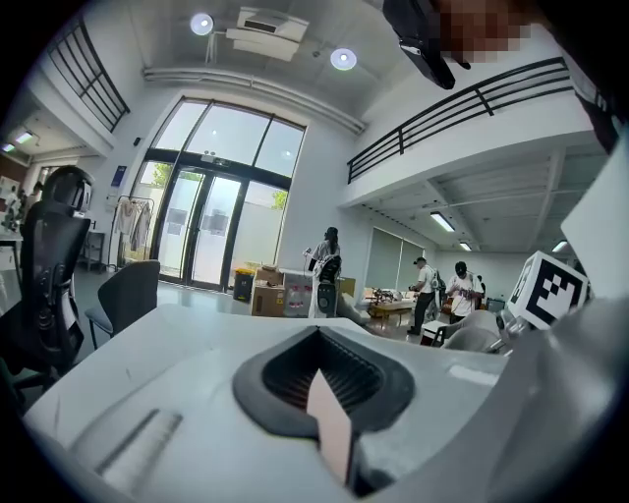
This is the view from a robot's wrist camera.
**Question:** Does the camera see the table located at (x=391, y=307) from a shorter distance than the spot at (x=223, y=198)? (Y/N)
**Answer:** N

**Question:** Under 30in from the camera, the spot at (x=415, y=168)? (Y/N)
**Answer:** N

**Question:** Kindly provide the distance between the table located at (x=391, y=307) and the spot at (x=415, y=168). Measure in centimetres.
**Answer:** Approx. 319.9cm

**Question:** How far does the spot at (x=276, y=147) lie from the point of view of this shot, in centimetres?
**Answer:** Approx. 298.9cm

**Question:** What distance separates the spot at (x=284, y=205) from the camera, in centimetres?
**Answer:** Approx. 309.7cm

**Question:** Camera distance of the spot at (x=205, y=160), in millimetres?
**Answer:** Approx. 2355mm

